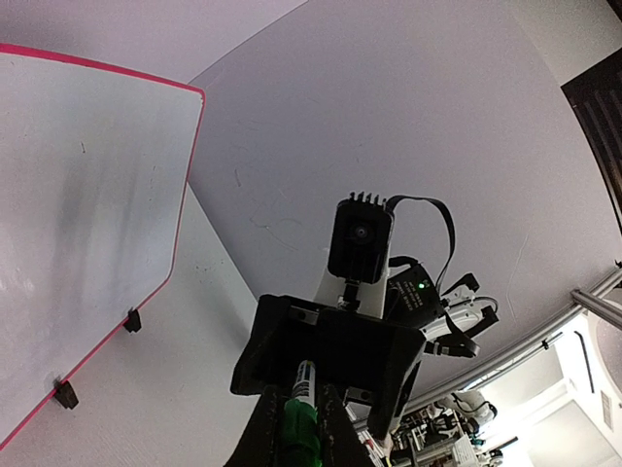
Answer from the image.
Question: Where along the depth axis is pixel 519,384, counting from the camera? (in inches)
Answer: I'd estimate 129.6 in.

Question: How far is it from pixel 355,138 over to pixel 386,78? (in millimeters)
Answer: roughly 171 mm

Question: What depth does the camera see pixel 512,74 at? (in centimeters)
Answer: Roughly 65.4 cm from the viewpoint.

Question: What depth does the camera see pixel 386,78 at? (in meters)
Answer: Its depth is about 0.723 m.

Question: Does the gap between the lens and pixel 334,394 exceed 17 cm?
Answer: no

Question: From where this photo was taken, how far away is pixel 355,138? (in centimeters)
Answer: Depth: 75.2 cm.

